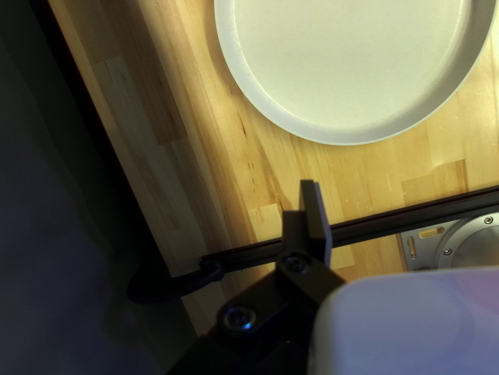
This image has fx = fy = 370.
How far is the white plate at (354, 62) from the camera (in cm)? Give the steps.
Real size ≈ 22.5 cm
Edges: (231, 72), (469, 72)
Apparent size = 469 − 231 = 238 px
Distance = focal length × real size ÷ apparent size = 370 × 22.5 ÷ 238 = 35.0 cm
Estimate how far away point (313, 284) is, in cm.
9.7
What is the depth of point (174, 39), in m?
0.361
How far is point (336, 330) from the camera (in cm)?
7.0
